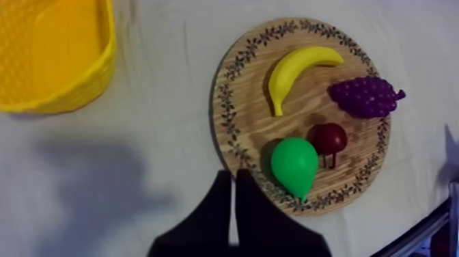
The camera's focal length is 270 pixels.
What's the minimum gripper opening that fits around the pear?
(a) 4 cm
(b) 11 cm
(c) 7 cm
(c)
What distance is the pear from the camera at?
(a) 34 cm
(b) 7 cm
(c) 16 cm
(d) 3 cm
(a)
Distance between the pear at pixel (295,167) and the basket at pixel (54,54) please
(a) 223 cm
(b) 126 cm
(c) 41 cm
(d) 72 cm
(c)
